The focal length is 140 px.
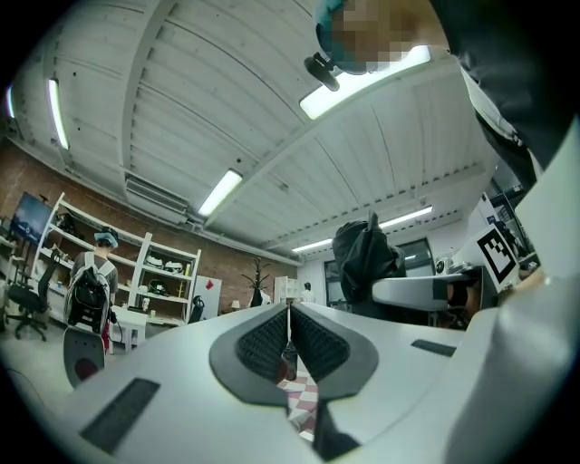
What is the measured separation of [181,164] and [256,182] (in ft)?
4.09

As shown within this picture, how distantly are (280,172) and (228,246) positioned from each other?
2.58 metres

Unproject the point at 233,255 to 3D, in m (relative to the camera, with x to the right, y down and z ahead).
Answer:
(-1.568, 0.597, 3.643)

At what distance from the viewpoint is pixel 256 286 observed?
5.401 ft

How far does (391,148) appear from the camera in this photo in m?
1.42

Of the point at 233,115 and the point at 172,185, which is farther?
the point at 172,185

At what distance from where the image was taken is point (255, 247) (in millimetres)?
3793

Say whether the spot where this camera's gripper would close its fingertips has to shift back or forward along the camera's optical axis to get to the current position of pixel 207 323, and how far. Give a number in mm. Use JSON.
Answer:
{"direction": "back", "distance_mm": 22}

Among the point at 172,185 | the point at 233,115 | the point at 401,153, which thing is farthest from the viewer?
the point at 172,185

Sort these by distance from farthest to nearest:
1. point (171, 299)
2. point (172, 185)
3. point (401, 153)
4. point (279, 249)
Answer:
point (279, 249), point (172, 185), point (171, 299), point (401, 153)

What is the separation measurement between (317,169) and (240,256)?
309.6 centimetres

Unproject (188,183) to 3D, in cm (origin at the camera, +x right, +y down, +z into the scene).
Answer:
(-179.8, -89.4, 202.4)

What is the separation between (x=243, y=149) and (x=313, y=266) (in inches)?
182.62

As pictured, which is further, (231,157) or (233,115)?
(231,157)

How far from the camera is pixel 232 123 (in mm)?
1254

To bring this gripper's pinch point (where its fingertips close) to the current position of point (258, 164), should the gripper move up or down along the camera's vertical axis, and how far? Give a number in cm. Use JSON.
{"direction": "up", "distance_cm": 100.6}

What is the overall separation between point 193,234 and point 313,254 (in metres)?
4.15

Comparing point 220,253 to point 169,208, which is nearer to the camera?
point 169,208

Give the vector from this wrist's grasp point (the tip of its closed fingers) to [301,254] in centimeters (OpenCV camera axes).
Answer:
(45.9, 75.6, 523.8)

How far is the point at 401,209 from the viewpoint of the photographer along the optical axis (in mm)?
2606

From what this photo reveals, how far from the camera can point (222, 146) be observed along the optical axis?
1.50m

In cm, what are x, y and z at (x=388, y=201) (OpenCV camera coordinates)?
(193.1, -63.1, 230.4)

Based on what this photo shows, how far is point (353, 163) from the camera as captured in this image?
173.5 centimetres

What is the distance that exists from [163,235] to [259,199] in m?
2.34

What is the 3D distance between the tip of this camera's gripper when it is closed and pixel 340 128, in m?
1.84

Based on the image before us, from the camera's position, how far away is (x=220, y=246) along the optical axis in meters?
3.43

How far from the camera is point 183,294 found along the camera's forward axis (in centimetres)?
234.7
